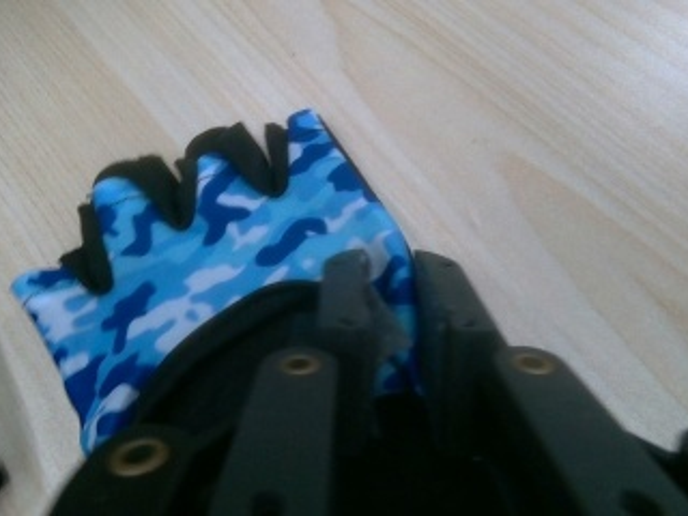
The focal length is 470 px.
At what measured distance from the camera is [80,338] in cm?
9.4

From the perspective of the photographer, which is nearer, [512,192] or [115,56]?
[512,192]

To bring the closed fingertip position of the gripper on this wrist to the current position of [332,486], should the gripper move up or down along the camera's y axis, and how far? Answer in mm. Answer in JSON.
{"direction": "down", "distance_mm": 17}

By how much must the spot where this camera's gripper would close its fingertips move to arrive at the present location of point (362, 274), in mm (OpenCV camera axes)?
(-5, -3, -22)

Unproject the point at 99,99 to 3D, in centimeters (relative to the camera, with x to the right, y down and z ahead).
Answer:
(-7.8, -5.0, 14.8)

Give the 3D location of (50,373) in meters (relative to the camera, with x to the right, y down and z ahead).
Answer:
(-0.074, 0.029, 0.117)

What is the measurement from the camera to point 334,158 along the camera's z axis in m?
0.111

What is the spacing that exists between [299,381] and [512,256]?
0.247 ft

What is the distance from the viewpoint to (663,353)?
0.357 feet

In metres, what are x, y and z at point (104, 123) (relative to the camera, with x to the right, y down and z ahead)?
(-0.074, -0.042, 0.144)

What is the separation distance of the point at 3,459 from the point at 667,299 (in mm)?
165

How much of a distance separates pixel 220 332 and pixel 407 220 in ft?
0.187

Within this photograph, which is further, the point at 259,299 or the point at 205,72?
the point at 205,72

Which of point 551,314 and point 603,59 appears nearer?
point 551,314

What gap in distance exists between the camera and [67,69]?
153 mm

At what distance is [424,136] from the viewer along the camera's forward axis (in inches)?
5.28

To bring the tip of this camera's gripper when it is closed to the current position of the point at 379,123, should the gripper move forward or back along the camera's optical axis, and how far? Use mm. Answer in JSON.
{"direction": "forward", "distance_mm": 24}

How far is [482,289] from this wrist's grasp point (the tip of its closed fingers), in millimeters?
27

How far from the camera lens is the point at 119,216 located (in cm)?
10.7

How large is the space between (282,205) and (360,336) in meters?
0.045

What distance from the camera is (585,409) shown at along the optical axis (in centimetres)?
5.9

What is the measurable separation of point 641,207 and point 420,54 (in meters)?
0.077

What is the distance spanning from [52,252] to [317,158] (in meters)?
0.080

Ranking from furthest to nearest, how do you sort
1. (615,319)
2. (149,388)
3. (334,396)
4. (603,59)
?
(603,59) → (615,319) → (149,388) → (334,396)

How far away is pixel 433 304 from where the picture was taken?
0.081 m

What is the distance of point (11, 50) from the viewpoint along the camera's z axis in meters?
0.158

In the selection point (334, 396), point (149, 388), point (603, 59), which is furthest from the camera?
point (603, 59)
